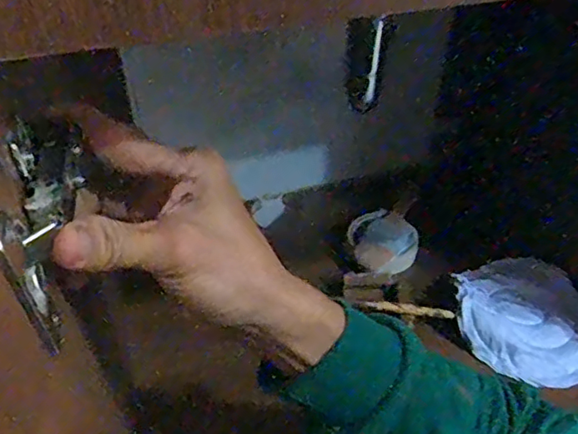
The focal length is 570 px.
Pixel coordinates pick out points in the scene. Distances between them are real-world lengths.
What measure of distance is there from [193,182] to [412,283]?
41.8cm

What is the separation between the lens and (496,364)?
0.601m

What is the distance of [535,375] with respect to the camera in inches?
23.30

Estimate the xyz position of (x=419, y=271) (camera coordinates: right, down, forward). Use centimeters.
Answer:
(14.9, 6.2, 65.3)

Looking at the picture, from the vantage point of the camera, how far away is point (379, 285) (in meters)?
0.646

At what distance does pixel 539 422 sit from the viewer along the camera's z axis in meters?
0.355

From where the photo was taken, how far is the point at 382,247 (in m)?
0.683

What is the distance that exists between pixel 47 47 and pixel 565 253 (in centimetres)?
53.4

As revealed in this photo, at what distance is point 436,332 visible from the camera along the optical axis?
0.616 metres

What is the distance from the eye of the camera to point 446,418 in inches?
14.66

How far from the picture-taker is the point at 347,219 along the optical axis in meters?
0.709

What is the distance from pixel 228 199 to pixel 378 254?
0.416m

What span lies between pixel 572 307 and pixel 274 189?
15.62 inches

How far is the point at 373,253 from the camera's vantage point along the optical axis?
678 millimetres

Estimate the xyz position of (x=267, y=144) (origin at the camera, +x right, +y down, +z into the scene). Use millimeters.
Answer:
(-29, -96, 759)

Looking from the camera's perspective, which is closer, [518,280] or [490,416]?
[490,416]

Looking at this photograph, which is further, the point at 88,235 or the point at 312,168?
the point at 312,168

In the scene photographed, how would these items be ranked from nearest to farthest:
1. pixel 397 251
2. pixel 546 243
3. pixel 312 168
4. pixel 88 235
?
pixel 88 235 < pixel 546 243 < pixel 397 251 < pixel 312 168

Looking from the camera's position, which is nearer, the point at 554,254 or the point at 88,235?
the point at 88,235

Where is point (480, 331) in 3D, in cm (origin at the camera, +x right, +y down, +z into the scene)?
(20.3, 12.1, 60.5)

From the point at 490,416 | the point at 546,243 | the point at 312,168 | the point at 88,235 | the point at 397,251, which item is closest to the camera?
the point at 88,235

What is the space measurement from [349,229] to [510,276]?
7.51 inches

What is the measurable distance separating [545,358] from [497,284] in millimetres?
90
